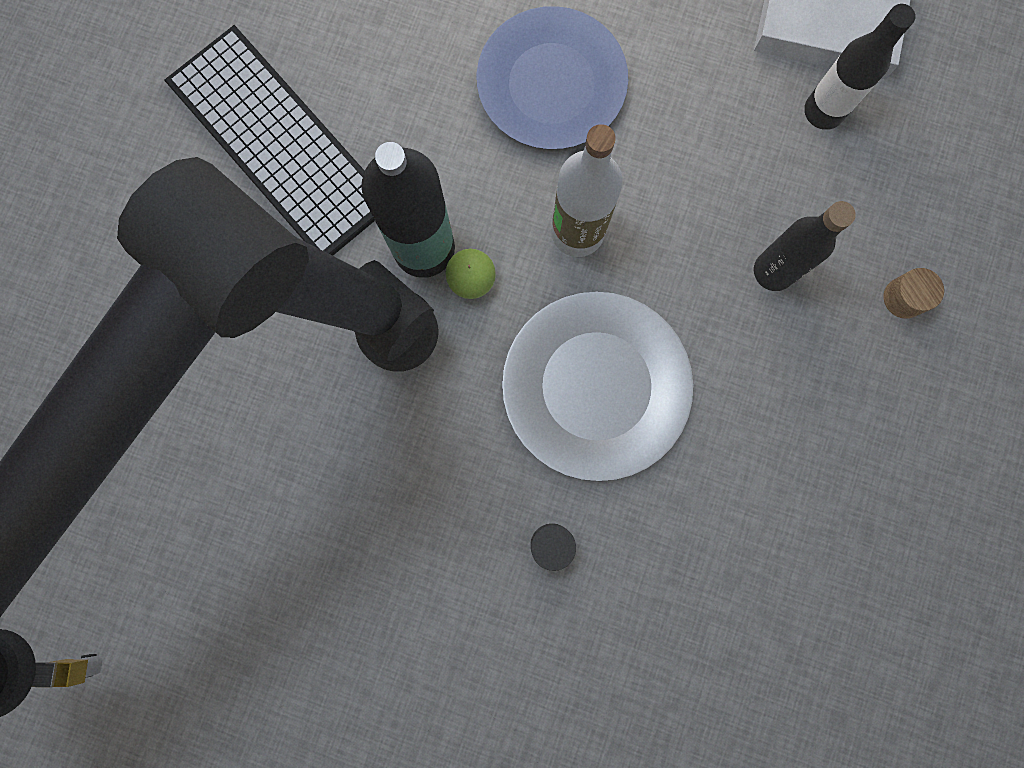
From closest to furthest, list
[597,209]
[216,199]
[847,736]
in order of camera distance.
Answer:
[216,199] → [597,209] → [847,736]

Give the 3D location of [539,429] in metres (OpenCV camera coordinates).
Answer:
(0.037, 0.062, 1.079)

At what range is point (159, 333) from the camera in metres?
0.532

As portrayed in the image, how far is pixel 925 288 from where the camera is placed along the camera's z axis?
41.87 inches

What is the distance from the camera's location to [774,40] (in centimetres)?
112.6

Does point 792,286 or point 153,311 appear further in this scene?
point 792,286

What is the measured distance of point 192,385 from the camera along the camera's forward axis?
3.604ft

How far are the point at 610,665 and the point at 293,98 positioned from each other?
90.1 centimetres

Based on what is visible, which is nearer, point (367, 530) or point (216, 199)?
point (216, 199)

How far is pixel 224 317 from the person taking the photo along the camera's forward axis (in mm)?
523

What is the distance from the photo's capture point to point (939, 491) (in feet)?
3.536

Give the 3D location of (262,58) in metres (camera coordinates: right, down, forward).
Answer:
(-0.360, -0.469, 1.147)

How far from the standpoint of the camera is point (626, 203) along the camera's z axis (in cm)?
113.2

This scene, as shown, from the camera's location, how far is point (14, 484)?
55.8cm

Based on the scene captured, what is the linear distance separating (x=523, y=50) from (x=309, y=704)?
0.955m

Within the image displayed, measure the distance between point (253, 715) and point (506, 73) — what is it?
949 mm

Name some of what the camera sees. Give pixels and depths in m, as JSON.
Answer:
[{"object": "keyboard", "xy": [275, 140], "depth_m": 1.131}]

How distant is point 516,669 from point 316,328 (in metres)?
0.535
